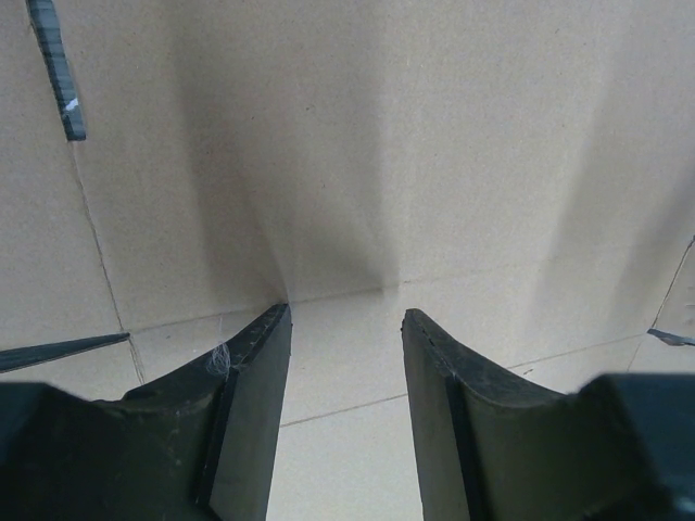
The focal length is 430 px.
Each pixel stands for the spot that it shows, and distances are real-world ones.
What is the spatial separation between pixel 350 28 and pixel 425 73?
26 millimetres

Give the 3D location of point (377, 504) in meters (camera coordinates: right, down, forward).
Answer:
(0.016, 0.133, 0.232)

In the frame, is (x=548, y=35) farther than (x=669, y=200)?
No

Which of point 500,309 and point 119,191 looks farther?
point 500,309

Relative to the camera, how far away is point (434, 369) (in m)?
0.090

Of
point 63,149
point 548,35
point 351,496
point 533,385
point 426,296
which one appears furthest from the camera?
point 351,496

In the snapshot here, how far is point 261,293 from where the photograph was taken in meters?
0.143

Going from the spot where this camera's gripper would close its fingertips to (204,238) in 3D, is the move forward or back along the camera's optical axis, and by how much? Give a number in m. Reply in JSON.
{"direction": "back", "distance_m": 0.022}

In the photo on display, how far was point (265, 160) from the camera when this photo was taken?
12.2 centimetres

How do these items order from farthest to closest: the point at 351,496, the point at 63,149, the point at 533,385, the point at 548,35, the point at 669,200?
the point at 351,496, the point at 669,200, the point at 548,35, the point at 63,149, the point at 533,385

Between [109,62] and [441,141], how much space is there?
0.095 m

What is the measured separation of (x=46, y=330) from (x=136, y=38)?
0.087m

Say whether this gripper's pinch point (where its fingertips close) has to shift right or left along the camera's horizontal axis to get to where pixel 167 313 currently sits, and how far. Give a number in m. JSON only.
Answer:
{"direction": "left", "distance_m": 0.055}

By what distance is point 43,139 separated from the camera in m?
0.102

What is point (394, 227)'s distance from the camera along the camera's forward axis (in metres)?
0.148

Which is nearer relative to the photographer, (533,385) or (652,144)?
(533,385)

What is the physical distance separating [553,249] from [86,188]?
17.1 centimetres

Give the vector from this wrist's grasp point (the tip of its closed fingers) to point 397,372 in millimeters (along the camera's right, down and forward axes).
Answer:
(24, 31, 35)

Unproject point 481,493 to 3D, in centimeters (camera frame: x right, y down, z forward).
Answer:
(2.1, 3.6, 6.6)

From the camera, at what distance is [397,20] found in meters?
0.116

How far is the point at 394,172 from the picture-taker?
13.8cm

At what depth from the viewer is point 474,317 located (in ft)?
0.604

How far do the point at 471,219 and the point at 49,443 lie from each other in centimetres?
14.5

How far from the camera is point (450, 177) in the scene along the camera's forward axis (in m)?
0.146

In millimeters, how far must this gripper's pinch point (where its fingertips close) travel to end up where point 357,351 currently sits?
29

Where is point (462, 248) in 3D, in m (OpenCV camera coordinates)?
(0.044, -0.006, 0.163)

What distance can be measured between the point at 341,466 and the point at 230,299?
4.46 inches
